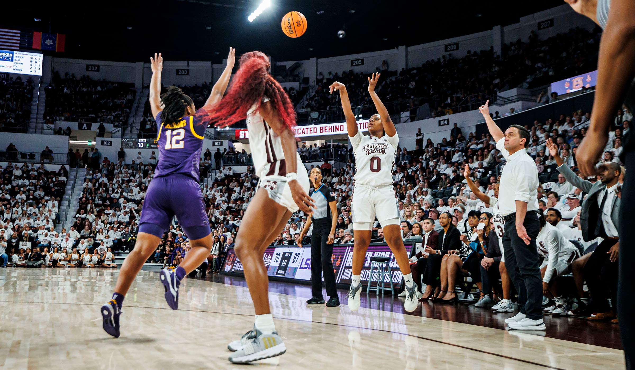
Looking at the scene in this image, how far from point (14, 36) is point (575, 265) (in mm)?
29147

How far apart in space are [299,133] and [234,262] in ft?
42.0

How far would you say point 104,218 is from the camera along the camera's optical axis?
65.4ft

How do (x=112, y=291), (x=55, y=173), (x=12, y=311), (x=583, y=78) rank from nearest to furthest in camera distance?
(x=12, y=311), (x=112, y=291), (x=583, y=78), (x=55, y=173)

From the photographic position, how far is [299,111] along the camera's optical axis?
27250 mm

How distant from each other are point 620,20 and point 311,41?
28.1 meters

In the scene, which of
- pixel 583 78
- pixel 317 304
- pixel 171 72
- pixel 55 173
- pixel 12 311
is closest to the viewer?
pixel 12 311

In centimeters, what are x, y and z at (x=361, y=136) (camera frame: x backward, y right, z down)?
(-522, 51, -56)

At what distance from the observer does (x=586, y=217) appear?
15.3ft

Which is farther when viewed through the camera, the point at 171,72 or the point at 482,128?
the point at 171,72

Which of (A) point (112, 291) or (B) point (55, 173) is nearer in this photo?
(A) point (112, 291)

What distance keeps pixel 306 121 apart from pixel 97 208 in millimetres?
11899

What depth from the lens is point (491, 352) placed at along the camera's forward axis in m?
3.01

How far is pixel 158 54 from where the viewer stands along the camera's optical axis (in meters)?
4.16

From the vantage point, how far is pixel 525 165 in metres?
4.30

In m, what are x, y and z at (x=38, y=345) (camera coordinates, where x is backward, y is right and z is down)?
(-2.97, -1.84, 1.06)

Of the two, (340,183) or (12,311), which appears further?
(340,183)

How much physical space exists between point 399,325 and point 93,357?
2.56 metres

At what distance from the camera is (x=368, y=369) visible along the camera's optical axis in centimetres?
248

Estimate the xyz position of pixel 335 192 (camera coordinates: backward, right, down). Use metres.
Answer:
(-18.27, 0.74, 0.32)

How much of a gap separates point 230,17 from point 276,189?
23.8 meters

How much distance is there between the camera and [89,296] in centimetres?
621

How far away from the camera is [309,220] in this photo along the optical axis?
691cm
